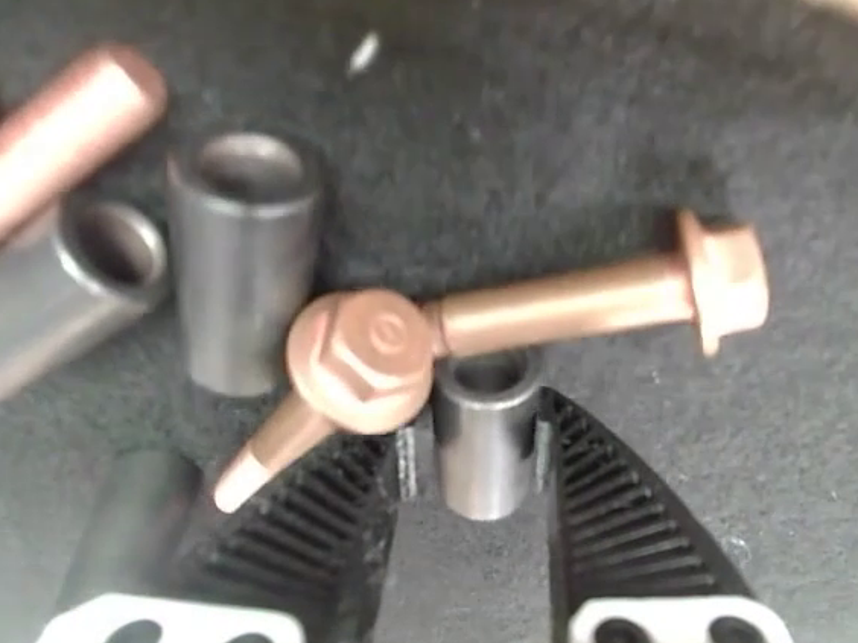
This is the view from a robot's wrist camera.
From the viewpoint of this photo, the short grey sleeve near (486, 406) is 11 cm away.
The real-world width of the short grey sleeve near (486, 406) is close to 2 cm.
